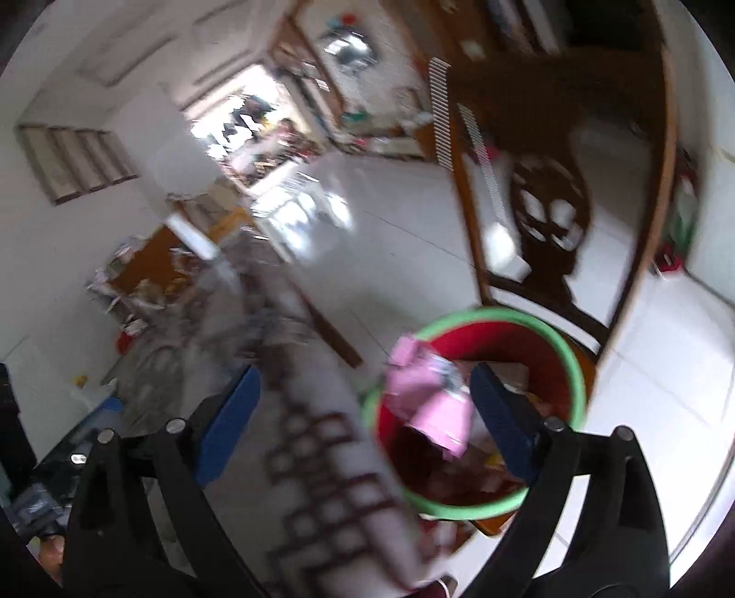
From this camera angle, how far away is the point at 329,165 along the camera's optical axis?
3722mm

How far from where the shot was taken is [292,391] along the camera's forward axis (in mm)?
284

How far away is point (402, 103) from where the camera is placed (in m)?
2.46

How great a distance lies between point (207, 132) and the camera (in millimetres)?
3732

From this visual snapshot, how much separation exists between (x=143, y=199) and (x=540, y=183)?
10.495 feet

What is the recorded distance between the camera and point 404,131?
231.0cm

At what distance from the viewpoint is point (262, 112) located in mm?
4083

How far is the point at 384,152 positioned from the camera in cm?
281.0

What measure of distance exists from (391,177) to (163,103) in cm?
295.4

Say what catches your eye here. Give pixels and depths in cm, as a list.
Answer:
- red bin (483, 340): 34.7 cm
- pink wrapper (432, 400): 25.4 cm
- chair (551, 221): 37.8 cm

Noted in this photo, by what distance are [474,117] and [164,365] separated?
791 mm

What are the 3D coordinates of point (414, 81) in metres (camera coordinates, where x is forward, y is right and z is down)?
(2.078, 0.454, -1.918)

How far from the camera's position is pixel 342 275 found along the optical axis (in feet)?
5.71

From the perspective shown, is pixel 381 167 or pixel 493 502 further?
pixel 381 167

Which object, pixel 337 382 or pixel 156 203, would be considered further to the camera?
pixel 156 203

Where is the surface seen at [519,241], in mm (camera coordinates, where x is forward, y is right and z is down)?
(466, 286, -87)

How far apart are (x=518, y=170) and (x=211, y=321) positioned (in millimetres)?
617

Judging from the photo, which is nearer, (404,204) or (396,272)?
(396,272)
